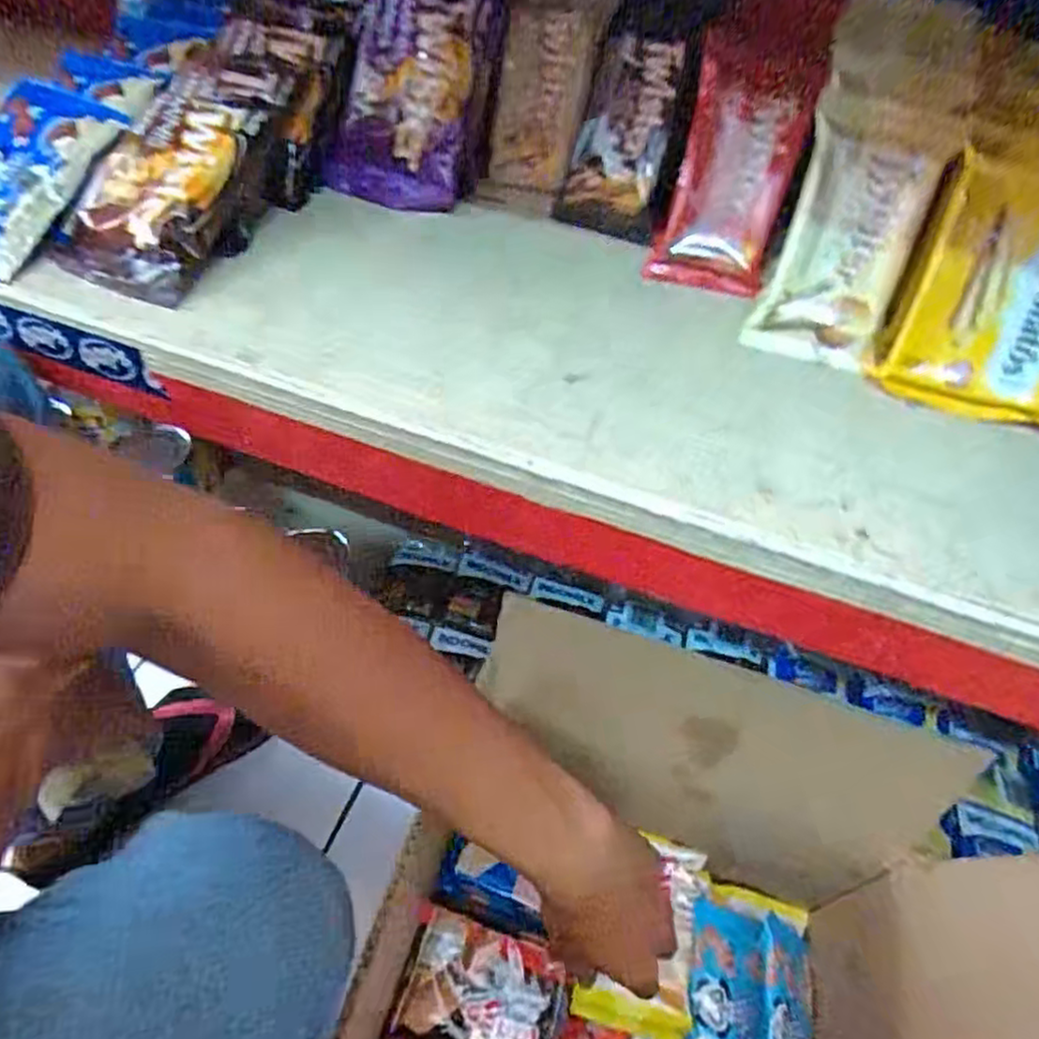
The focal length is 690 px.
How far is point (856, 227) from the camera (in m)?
0.39
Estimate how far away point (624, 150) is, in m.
0.45
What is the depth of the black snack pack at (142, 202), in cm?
44.1
